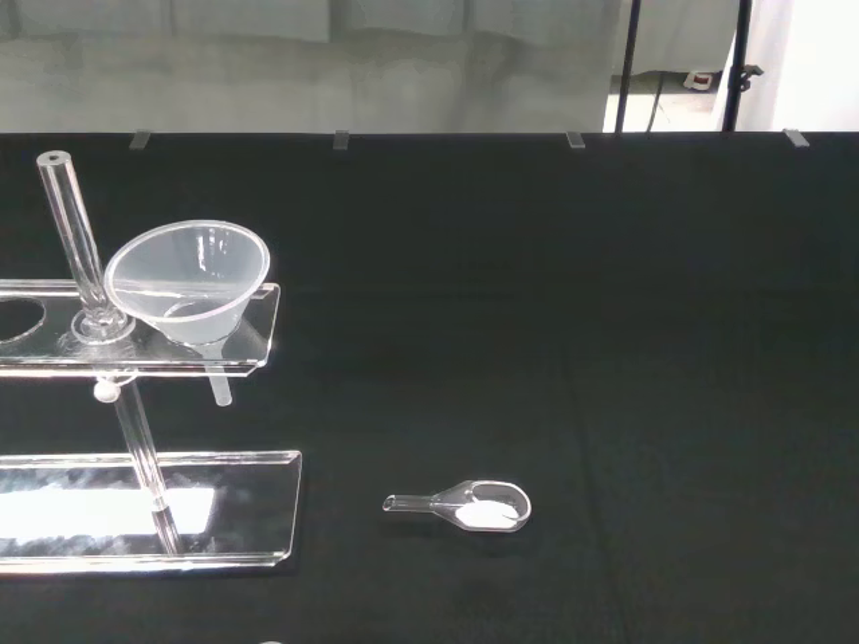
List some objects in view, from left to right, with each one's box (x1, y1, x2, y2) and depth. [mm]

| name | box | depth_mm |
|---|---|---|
| clear acrylic funnel stand | [0, 152, 302, 574] | 595 |
| clear plastic funnel | [105, 220, 270, 404] | 501 |
| clear plastic scoop | [383, 480, 532, 533] | 593 |

